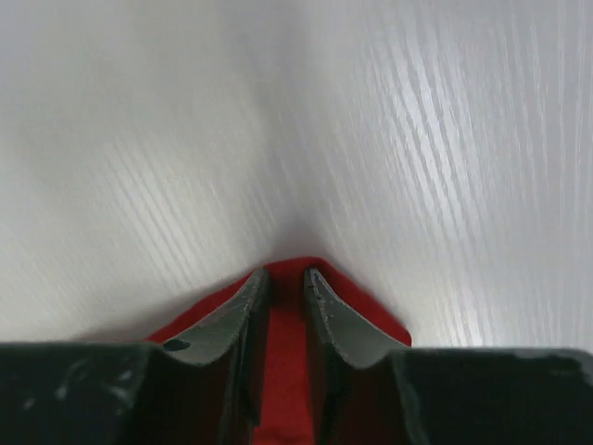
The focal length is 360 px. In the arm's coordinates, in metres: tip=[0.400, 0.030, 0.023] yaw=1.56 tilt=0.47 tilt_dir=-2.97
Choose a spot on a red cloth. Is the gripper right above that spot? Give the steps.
Red cloth: pixel (284, 412)
Where the gripper would land: (287, 273)
Offset right in the image: about -0.001 m
Offset up in the image: about -0.079 m
Image right, in the arm's axes = (cos(yaw), sin(yaw)) = (cos(1.56), sin(1.56)) = (0.011, 1.000)
Image up, in the arm's axes = (-sin(yaw), cos(yaw)) = (-1.000, 0.011)
Move = offset right * image right + offset up * image up = -0.001 * (0.011, 1.000) + (-0.079) * (-1.000, 0.011) = (0.079, -0.002) m
New position = tip + move = (0.400, 0.030) + (0.079, -0.002) = (0.479, 0.028) m
Length of the move = sqrt(0.079^2 + (-0.002)^2) = 0.079 m
Lined up (within 0.02 m)? 0.079 >= 0.02, so no
